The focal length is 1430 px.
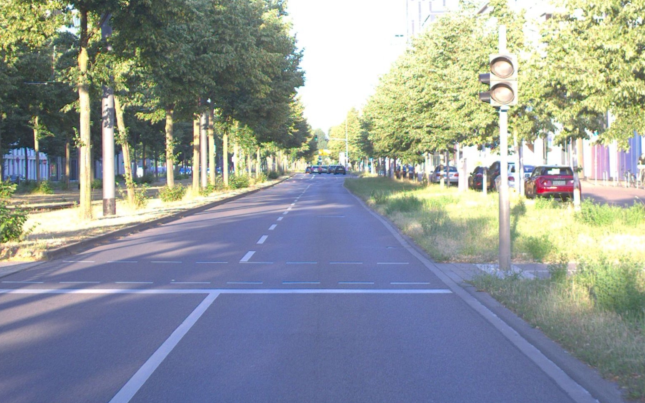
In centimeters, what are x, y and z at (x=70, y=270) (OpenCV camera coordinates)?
(-368, 100, 2094)

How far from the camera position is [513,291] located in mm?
16563

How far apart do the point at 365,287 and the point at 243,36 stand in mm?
36261

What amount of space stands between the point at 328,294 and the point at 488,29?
3869cm

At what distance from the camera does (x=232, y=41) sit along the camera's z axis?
5376cm

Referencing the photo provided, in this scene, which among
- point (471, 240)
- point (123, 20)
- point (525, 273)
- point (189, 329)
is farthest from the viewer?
point (123, 20)

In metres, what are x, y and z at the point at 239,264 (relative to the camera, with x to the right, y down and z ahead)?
(-1.29, 0.98, 22.32)

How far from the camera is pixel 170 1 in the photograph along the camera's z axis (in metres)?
34.0

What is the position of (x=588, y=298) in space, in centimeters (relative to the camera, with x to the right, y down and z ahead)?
(269, 97, 1440)

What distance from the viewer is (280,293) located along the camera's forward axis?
17268 mm

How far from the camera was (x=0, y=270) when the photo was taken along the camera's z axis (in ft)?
66.7

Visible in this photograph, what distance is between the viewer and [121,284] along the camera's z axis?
18518 mm

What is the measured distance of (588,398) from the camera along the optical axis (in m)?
9.28

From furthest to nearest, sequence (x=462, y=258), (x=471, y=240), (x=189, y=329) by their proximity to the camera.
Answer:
1. (x=471, y=240)
2. (x=462, y=258)
3. (x=189, y=329)

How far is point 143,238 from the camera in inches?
1176

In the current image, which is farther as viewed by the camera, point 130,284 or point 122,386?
point 130,284

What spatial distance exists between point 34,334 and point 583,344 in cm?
493

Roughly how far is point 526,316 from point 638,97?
10.6m

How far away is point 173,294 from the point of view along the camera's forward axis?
17.1 meters

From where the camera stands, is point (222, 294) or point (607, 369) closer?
point (607, 369)

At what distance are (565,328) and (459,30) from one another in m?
51.5

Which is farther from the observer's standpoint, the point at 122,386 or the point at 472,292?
the point at 472,292

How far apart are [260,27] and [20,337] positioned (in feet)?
137
